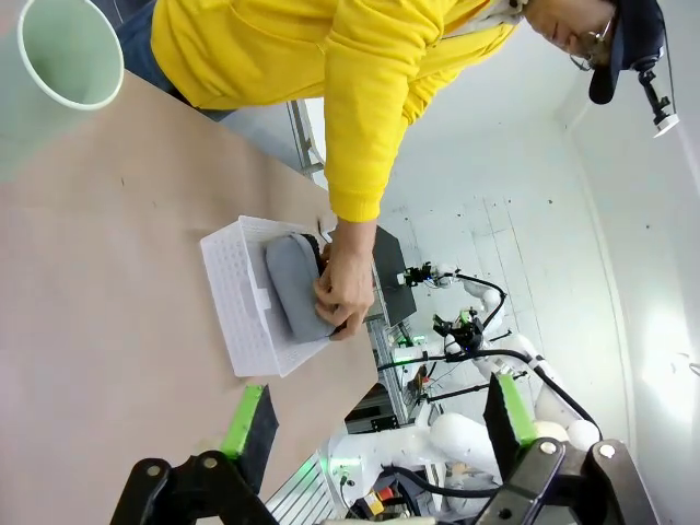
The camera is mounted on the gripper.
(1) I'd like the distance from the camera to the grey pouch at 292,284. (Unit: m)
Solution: 0.656 m
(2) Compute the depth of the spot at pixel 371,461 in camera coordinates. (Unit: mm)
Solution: 977 mm
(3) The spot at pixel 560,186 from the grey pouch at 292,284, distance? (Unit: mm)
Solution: 3316 mm
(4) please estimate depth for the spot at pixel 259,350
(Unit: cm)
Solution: 49.6 cm
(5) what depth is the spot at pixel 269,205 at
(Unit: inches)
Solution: 30.0 in
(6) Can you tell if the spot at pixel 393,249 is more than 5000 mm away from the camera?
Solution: No
